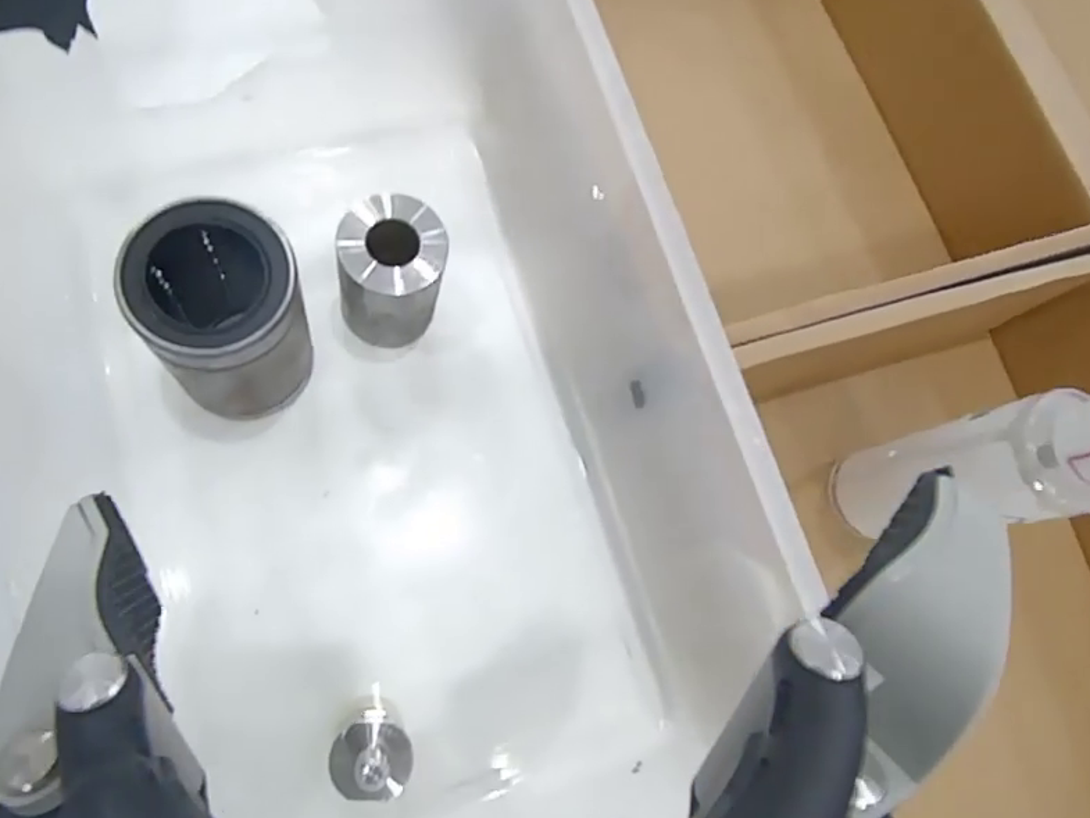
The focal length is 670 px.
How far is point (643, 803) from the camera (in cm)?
24.4
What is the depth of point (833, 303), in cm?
22.5
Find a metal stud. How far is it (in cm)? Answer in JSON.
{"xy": [374, 757], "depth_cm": 23.1}
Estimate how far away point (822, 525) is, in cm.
27.6
